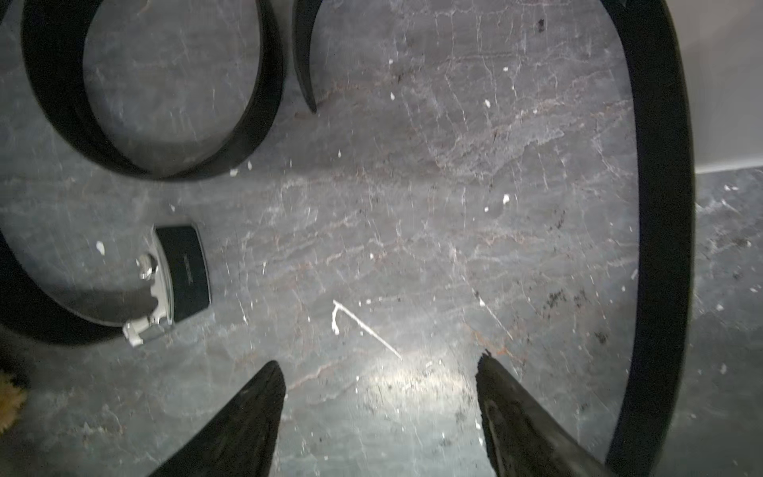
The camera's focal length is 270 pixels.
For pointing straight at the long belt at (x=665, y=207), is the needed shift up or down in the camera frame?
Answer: In this camera frame, the fingers aim at the long belt at (x=665, y=207) once they move up.
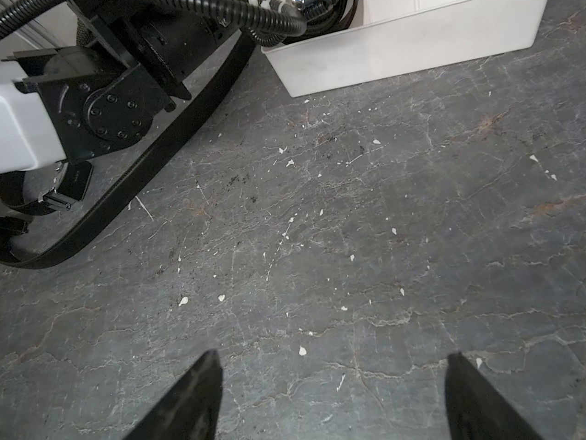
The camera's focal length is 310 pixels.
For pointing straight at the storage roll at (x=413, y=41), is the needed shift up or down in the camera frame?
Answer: In this camera frame, the fingers aim at the storage roll at (x=413, y=41) once they move up.
